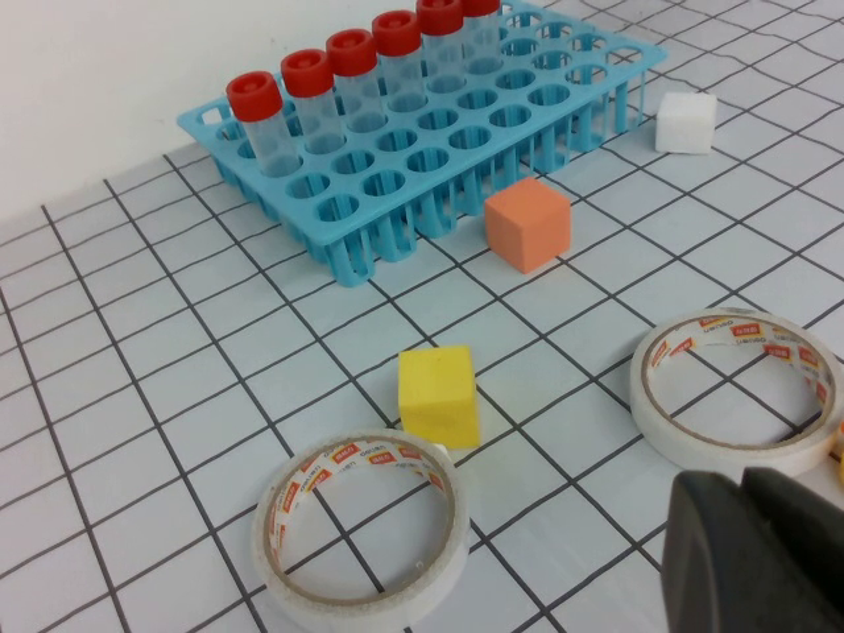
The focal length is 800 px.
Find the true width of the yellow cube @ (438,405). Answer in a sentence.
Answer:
I'd estimate 3.4 cm.
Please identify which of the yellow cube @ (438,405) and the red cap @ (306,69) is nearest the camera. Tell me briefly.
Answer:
The yellow cube, it seems.
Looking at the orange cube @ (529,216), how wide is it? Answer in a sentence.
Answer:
I'd say 5.5 cm.
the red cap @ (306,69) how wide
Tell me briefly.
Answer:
Somewhere near 2.8 cm.
